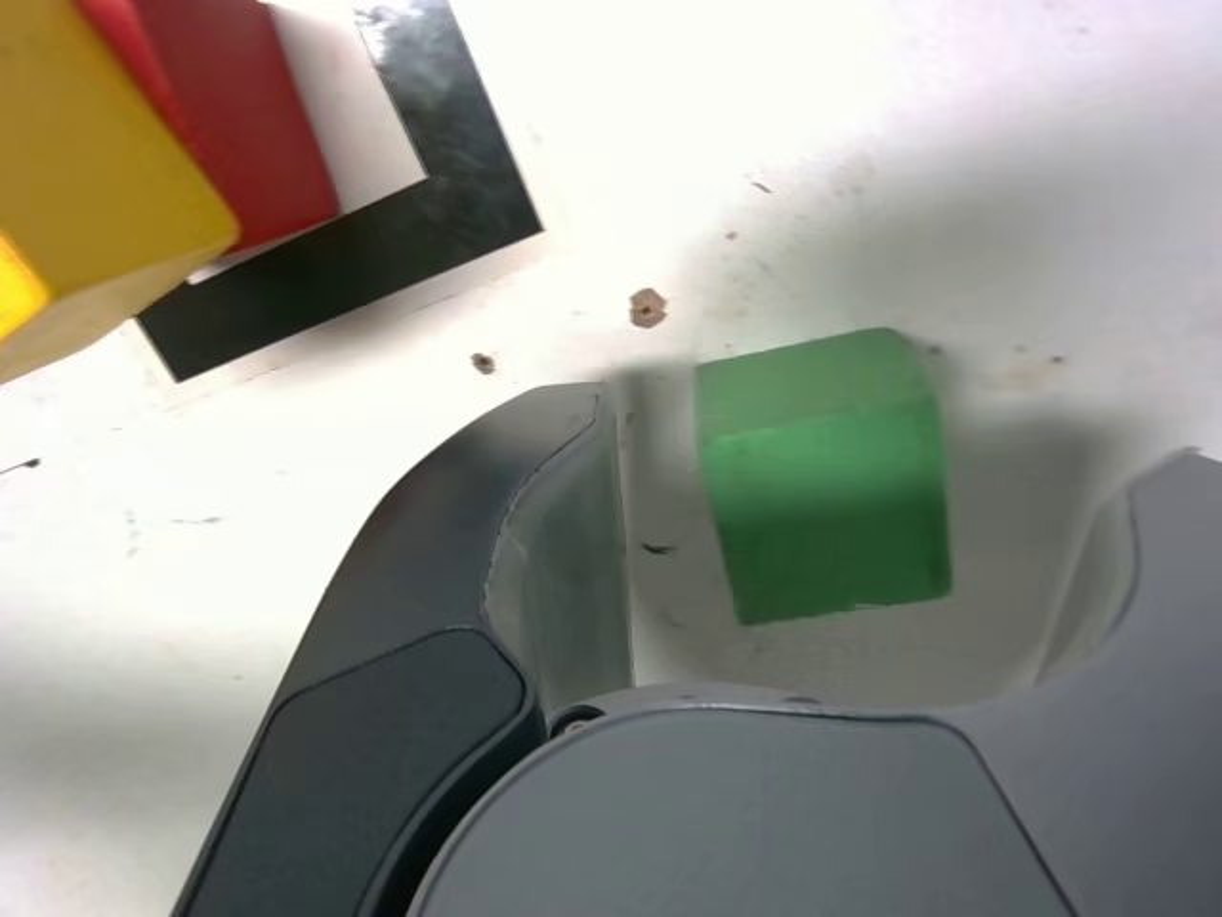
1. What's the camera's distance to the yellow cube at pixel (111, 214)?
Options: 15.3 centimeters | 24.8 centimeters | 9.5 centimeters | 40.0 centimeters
9.5 centimeters
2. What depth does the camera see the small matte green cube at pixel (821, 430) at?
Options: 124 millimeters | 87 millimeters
124 millimeters
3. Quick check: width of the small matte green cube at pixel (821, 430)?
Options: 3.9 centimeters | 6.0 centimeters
3.9 centimeters
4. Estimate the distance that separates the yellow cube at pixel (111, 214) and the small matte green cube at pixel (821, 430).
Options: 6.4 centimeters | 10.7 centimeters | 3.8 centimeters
10.7 centimeters
